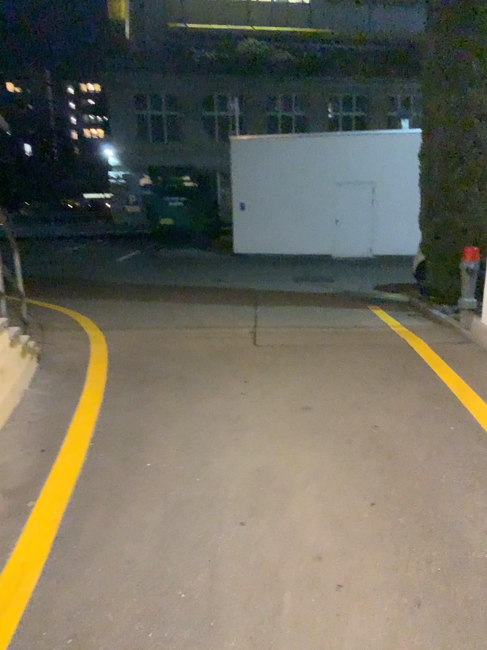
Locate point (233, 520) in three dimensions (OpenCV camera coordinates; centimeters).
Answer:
(-4, 92, 246)

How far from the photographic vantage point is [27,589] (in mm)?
2037

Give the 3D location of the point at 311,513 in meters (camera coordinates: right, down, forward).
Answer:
(0.32, 0.91, 2.50)

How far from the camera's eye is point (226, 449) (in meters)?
3.15

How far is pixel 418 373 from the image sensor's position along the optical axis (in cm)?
439

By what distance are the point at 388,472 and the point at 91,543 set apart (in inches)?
60.0

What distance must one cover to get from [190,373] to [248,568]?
2.50m

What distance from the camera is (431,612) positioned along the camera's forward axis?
191 cm

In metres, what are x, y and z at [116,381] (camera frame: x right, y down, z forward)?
(-1.01, 0.51, 4.34)

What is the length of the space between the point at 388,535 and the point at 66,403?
246cm

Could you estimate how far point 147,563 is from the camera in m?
2.18

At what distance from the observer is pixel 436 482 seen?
273 cm

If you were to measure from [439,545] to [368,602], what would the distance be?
48cm

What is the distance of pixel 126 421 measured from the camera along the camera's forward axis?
11.7 feet

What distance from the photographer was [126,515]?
2506 mm

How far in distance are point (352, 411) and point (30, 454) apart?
206 centimetres

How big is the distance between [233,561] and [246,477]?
2.21 ft

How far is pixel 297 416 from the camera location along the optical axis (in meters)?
3.61
